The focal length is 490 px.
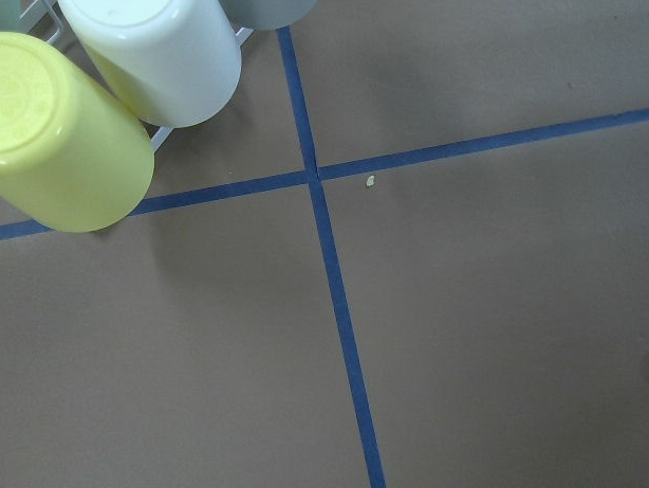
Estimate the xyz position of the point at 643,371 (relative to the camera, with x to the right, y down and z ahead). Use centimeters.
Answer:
(22.4, 8.9, 34.2)

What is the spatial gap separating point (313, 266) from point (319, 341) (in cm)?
5.1

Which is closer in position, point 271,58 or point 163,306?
point 163,306

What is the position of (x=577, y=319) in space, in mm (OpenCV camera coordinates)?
(179, 53, 345)

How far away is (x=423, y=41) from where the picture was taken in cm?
36.8

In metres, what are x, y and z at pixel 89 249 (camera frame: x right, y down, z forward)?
(-0.159, 0.004, 0.333)

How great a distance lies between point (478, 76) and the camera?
14.44 inches

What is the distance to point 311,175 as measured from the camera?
0.350 m

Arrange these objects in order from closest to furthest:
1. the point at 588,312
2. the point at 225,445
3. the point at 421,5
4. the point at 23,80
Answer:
1. the point at 23,80
2. the point at 225,445
3. the point at 588,312
4. the point at 421,5

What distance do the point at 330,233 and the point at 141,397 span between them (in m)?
0.166

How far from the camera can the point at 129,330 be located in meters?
0.327

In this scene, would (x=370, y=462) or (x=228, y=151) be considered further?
(x=228, y=151)

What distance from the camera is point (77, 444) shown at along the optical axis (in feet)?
1.035

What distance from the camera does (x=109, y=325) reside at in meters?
0.327

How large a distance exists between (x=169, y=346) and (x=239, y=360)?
47 millimetres

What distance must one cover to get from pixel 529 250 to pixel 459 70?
5.61 inches

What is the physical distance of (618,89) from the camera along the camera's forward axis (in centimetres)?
37.2

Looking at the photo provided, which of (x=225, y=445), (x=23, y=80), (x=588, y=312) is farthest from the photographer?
(x=588, y=312)

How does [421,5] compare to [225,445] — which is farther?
[421,5]

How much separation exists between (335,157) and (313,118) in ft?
0.108

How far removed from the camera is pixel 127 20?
195 millimetres

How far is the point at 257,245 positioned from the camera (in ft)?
1.116

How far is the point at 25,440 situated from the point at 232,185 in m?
0.211
